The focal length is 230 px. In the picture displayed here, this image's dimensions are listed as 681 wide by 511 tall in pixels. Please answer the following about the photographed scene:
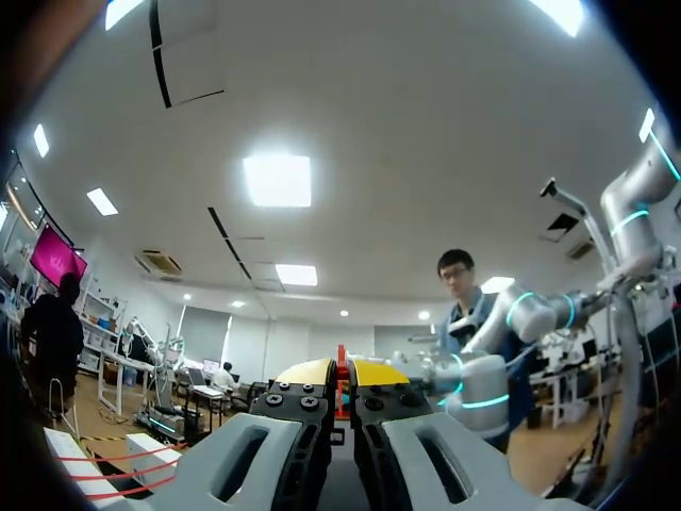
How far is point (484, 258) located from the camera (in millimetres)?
2928

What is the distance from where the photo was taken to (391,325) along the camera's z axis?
17.457 feet

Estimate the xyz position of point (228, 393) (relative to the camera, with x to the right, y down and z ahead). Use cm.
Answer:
(-137.9, 152.9, 206.7)

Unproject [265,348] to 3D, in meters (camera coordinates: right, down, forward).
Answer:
(-1.907, 2.032, 4.868)

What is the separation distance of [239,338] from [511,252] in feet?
19.549

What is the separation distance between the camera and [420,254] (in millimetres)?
2900

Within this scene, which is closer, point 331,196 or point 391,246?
point 331,196

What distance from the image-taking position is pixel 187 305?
4925 mm

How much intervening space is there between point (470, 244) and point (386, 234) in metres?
1.185

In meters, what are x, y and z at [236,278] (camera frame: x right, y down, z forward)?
(-1.901, 0.262, 3.618)

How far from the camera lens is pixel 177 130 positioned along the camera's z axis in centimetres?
125.6

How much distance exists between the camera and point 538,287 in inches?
153.15

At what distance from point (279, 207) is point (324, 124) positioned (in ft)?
3.364

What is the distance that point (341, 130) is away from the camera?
1467mm

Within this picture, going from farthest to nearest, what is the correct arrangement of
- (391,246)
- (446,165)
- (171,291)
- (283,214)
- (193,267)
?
(171,291)
(193,267)
(391,246)
(283,214)
(446,165)

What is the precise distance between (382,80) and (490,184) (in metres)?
1.423

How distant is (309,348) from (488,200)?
4.612m

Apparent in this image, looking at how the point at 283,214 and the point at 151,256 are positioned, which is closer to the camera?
the point at 283,214

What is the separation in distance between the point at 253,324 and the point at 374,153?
194.42 inches

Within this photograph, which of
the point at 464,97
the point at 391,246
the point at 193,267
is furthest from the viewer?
the point at 193,267

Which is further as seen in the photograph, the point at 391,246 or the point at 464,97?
the point at 391,246

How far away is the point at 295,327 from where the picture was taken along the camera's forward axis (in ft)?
16.845

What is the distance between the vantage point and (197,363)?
14.580 feet
